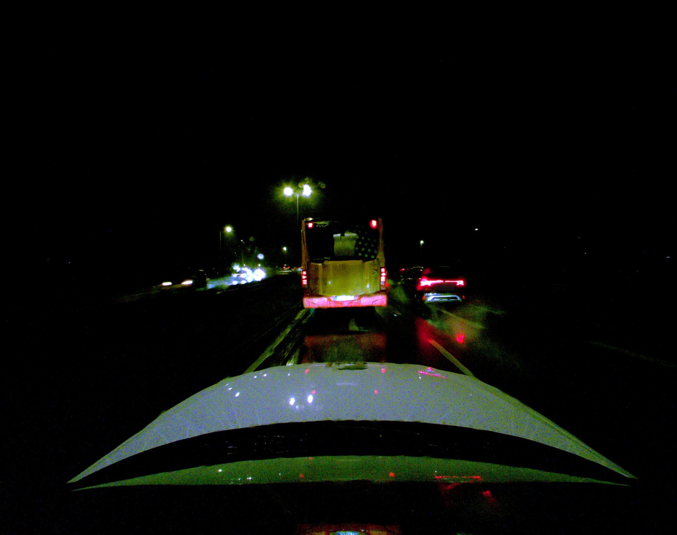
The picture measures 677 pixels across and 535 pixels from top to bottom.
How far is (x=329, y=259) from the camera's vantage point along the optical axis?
7291mm

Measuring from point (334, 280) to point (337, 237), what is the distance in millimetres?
1206

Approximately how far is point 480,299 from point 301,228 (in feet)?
15.9

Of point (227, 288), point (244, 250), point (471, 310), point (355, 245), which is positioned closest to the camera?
point (471, 310)

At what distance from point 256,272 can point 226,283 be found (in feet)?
138

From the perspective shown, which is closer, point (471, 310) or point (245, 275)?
point (471, 310)

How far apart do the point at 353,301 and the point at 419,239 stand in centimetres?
541

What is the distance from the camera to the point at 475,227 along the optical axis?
3072cm

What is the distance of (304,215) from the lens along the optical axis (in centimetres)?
729

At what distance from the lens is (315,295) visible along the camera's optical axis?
725 cm

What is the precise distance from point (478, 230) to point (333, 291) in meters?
28.8

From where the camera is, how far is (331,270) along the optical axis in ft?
23.8

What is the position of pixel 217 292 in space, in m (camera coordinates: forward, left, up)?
(7.75, 3.84, -0.80)

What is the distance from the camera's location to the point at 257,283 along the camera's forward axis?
12210 mm

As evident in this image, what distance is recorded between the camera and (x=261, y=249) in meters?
55.5

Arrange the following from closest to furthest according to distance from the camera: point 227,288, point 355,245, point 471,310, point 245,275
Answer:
point 471,310 → point 355,245 → point 227,288 → point 245,275

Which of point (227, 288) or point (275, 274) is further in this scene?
point (275, 274)

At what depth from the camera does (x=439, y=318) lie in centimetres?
715

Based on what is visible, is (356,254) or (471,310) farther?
(356,254)

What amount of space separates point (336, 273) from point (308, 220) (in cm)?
170

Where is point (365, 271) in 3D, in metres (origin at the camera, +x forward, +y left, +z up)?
(7.28, -0.65, -0.17)

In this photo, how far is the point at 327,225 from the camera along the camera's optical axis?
7.27 metres

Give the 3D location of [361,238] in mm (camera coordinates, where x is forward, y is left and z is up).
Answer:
(7269, -518, 790)
